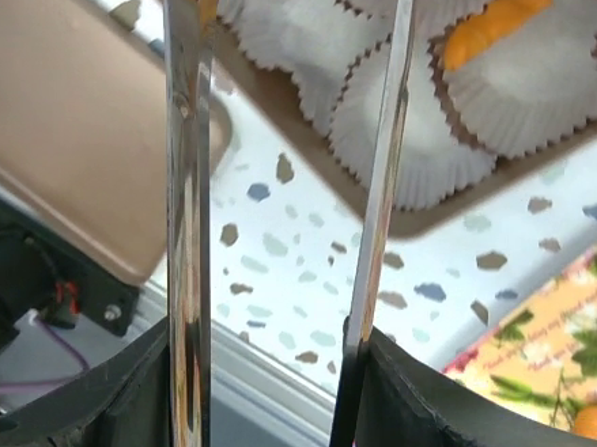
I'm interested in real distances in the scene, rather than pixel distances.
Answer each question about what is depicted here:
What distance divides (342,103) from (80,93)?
0.617ft

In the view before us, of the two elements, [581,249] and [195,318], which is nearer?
[195,318]

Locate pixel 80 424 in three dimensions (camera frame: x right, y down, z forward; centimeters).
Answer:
(-3.0, 2.7, 6.9)

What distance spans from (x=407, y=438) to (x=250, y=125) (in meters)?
0.251

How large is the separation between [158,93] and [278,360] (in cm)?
22.0

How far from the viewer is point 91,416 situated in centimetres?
7.5

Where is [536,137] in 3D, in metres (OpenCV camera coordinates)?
(0.097, -0.035, 0.227)

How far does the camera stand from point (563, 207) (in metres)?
0.268

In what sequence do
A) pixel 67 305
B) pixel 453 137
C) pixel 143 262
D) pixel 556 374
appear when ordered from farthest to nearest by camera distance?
pixel 67 305 → pixel 143 262 → pixel 556 374 → pixel 453 137

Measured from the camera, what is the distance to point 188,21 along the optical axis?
0.122 meters

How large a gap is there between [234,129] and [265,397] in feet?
0.785

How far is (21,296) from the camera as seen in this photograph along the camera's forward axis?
0.407 meters

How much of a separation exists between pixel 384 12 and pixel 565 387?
0.789ft

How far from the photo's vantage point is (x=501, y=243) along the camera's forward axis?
0.291 meters

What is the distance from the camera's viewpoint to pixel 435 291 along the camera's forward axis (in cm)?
32.4

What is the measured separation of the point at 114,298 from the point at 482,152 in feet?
1.050

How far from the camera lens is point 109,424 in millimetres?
72

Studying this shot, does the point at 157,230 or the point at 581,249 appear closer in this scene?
the point at 581,249

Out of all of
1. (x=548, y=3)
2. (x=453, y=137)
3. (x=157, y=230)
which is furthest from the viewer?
(x=157, y=230)

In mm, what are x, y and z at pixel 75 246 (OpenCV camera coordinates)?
(-183, 19, 430)

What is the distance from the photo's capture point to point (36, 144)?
38.8 centimetres

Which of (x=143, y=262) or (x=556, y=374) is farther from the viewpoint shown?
(x=143, y=262)

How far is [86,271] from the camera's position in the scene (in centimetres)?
43.3
